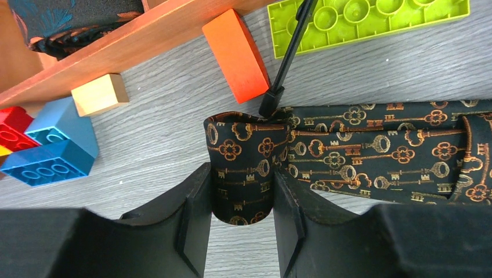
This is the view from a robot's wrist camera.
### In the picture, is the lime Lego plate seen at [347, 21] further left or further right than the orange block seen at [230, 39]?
Right.

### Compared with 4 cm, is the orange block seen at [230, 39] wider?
No.

